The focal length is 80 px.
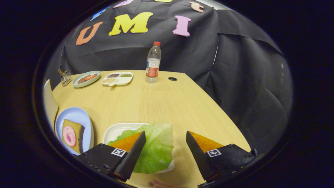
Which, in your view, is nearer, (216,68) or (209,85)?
(216,68)

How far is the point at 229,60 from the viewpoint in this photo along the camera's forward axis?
0.556 metres

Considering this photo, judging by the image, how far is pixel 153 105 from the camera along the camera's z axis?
0.276m

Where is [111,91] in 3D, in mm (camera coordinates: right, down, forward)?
(-253, -23, 301)

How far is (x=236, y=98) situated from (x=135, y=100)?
2.477ft

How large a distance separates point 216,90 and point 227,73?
9.45 inches

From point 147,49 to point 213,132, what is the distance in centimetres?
75.5

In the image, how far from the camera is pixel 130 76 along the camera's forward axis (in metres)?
0.423

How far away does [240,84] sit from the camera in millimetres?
501

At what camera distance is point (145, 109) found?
0.251m

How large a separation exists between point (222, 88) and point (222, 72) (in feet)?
0.586

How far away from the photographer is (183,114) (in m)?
0.260

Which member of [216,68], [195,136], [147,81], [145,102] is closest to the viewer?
[195,136]

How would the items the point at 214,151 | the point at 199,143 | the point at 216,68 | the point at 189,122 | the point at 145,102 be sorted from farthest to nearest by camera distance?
the point at 216,68, the point at 145,102, the point at 189,122, the point at 199,143, the point at 214,151

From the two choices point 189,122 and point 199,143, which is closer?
point 199,143

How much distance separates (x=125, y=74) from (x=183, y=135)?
0.477 metres

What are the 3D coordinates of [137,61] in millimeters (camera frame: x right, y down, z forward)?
(-273, -328, 626)

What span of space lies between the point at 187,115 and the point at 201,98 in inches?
5.91

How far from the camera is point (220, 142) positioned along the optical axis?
16.8cm

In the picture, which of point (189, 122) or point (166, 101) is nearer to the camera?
point (189, 122)

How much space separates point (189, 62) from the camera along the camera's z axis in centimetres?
75.3

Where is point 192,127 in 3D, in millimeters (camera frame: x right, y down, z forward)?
(66, 103, 217)

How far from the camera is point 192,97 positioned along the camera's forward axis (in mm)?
364
